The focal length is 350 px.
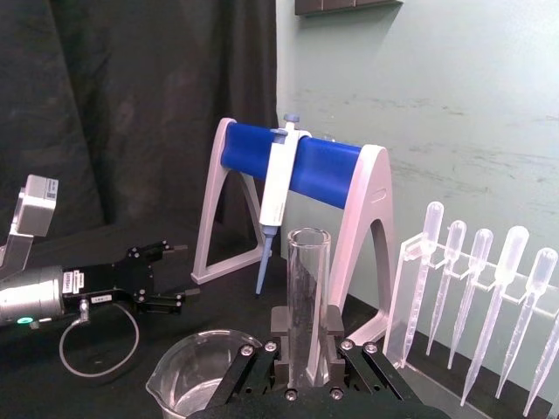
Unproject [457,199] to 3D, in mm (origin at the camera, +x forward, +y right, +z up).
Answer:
(687, 358, 22)

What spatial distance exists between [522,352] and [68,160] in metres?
1.001

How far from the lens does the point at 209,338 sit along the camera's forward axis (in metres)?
0.321

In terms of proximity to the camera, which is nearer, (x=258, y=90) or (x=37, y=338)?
(x=37, y=338)

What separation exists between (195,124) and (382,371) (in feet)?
2.650

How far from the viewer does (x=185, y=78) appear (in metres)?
0.800

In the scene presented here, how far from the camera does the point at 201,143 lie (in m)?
0.866

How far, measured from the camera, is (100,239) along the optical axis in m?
0.726

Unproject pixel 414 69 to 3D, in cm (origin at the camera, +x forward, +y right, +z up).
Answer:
(67.4, 26.6, 27.8)

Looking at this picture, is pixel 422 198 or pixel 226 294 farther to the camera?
pixel 422 198

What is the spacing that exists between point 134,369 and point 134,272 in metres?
0.122

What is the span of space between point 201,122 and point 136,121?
0.152m

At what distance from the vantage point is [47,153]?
0.661 metres

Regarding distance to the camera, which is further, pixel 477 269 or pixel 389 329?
pixel 389 329

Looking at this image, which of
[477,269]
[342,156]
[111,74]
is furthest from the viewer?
[111,74]

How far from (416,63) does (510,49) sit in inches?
6.22

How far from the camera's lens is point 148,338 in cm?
47.4

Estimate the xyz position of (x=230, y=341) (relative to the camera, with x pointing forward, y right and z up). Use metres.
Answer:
(0.325, -0.046, -0.125)

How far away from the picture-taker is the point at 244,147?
503mm

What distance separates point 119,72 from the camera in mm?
712

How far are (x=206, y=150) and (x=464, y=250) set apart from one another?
0.635 m

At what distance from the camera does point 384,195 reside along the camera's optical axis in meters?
0.376

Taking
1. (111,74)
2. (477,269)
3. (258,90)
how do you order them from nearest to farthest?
(477,269) < (111,74) < (258,90)
